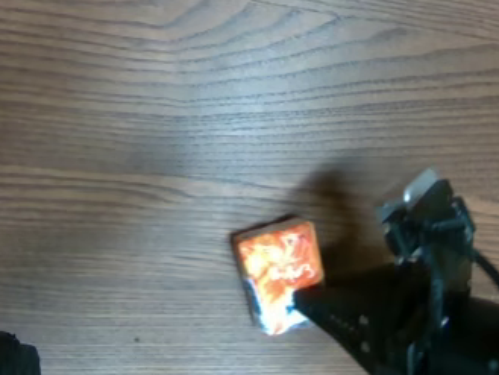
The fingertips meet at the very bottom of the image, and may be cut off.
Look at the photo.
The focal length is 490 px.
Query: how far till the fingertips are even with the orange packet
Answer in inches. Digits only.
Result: 8
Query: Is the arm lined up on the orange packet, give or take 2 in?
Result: no
